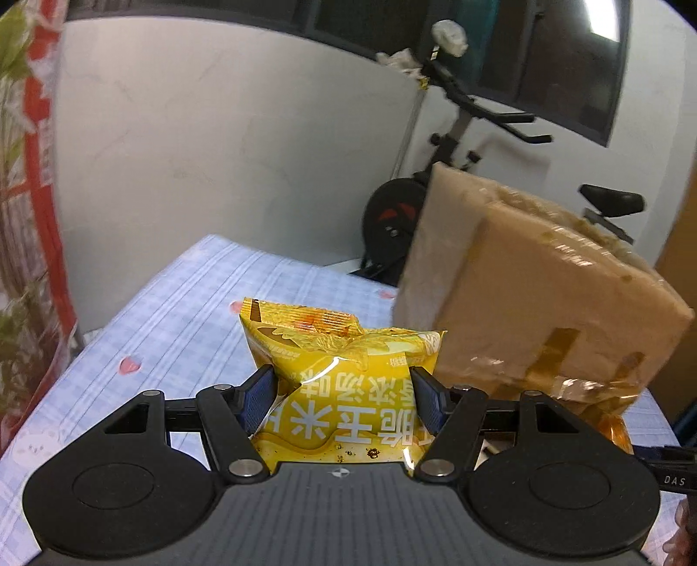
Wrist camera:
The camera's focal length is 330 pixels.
How far into the scene is the point at <449, 478>, counting from the camera? Roughly is fine. -> around 54mm
Estimate how far from the lens the point at <351, 140> is. Roughly is fine. -> around 1294mm
What's the depth of the point at <284, 44> in this frame? Roughly is fine. -> around 876mm
For this image, determine the depth of the point at <513, 228>. Roughly is fine. -> around 176mm
Does the point at <217, 197> appear closer to the camera than the point at <270, 396> in this picture? Answer yes or no. -> no
